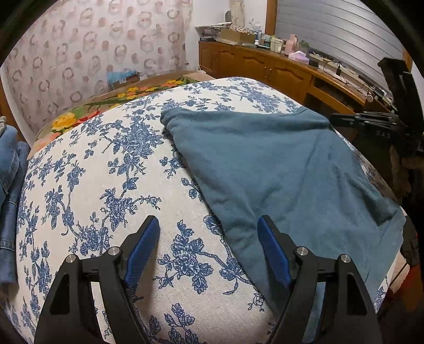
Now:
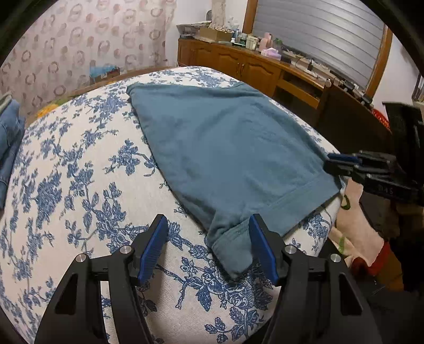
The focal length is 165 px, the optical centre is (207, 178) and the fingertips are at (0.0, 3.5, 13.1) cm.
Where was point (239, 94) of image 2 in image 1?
[310, 127]
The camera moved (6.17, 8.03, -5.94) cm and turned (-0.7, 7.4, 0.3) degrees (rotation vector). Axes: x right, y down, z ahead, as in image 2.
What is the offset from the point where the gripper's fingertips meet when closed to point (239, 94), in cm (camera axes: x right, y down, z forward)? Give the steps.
In image 1: (310, 127)
Lens distortion: too large to triangulate
Depth ≈ 27.3 cm
Right of the camera ≈ 6.1 cm
Down from the camera ≈ -15.6 cm
Offset = (right, down, depth) - fingertips = (6.1, -15.6, 27.3) - (0.0, 3.5, 13.1) = (6.1, -19.1, 14.2) cm
Would the fingertips close on that exact spot? no
